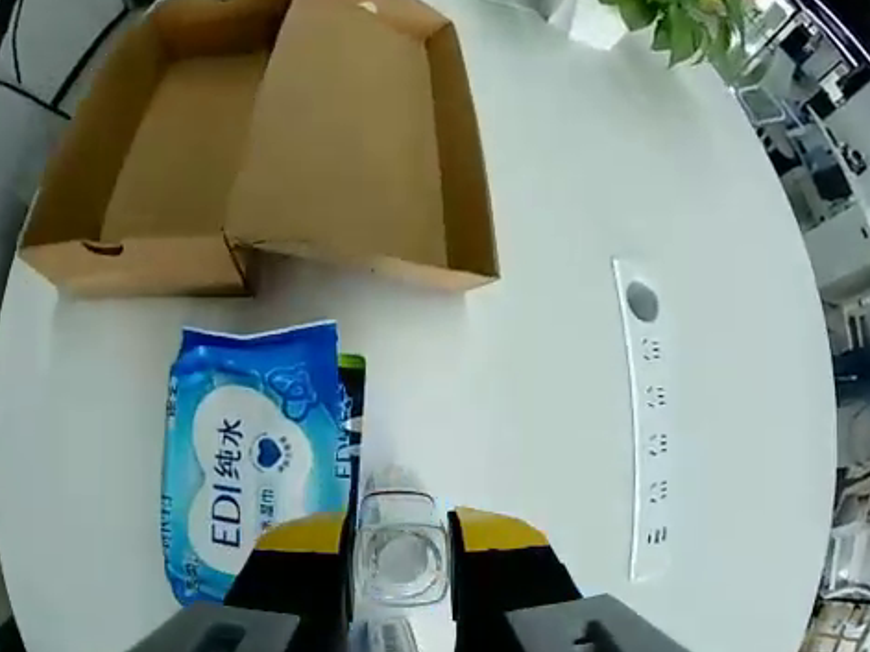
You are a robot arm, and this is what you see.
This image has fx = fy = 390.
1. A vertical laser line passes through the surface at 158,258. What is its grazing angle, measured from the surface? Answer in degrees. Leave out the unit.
1
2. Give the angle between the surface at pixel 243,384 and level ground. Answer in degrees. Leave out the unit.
3
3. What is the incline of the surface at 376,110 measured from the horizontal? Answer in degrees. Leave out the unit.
32
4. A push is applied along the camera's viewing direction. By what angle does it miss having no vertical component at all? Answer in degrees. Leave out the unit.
69
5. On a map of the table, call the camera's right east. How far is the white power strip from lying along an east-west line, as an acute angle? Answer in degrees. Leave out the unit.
89
